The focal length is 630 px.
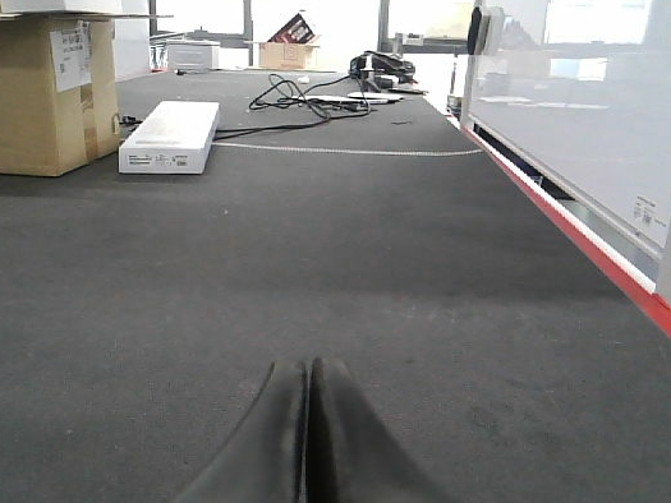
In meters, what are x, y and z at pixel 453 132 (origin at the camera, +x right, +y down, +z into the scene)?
(0.284, -0.290, 1.553)

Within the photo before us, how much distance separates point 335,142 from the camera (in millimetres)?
1380

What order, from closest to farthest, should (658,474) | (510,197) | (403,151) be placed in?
1. (658,474)
2. (510,197)
3. (403,151)

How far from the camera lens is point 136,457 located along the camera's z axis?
1.253 ft

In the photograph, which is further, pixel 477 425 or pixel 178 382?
pixel 178 382

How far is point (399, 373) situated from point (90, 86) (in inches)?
32.88

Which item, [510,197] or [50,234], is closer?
[50,234]

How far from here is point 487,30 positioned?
5.174ft

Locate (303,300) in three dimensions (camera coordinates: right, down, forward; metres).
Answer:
(-0.031, 0.047, 0.607)

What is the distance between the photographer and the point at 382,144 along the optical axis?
54.44 inches

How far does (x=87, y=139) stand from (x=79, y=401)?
0.750 meters

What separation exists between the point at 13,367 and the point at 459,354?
34.5 centimetres

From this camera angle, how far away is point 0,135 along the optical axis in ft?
3.196

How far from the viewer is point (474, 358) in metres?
0.518

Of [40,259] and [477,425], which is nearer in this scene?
[477,425]

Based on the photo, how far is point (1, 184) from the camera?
37.23 inches

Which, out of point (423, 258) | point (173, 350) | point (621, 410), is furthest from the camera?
point (423, 258)

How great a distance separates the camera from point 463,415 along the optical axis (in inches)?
17.33

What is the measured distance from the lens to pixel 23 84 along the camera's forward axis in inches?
37.10

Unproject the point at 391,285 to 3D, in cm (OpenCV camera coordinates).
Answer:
(5.8, 3.5, 65.3)

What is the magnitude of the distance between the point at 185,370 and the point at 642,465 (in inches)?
12.30

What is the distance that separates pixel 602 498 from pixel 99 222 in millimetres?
648

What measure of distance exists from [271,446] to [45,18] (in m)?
1.000
